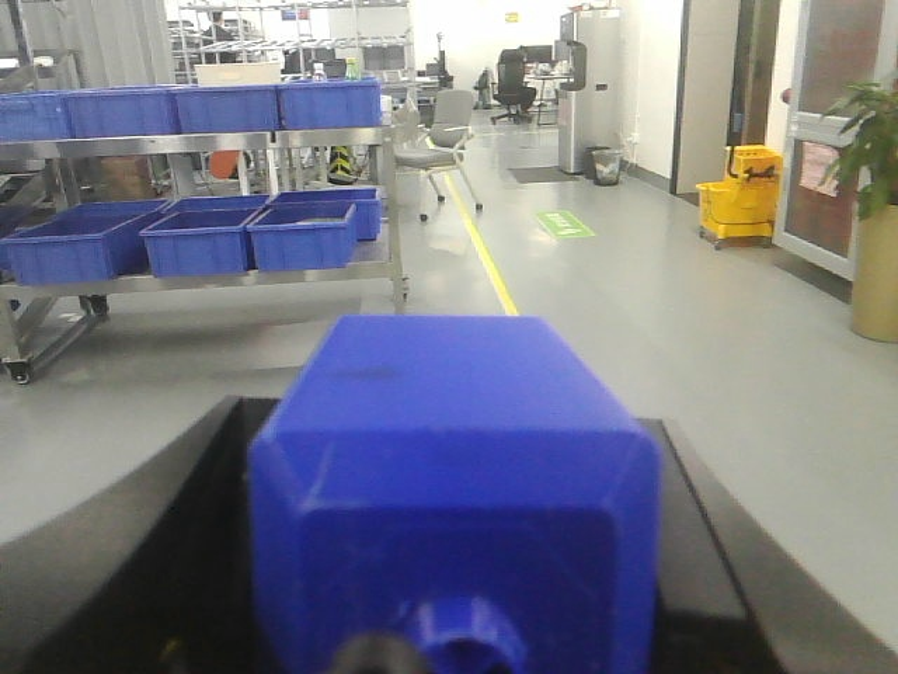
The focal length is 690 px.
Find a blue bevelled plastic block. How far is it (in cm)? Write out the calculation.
Pixel: (453, 487)
Edges: (251, 494), (658, 494)
Size in pixels = 658 - 251 = 407 px
Real size ≈ 4.3 cm
Distance from the camera = focal length × real size / size in pixels = 690 × 4.3 / 407 = 7.3 cm
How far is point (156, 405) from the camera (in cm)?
231.6
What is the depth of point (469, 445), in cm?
7.3
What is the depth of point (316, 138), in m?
2.361
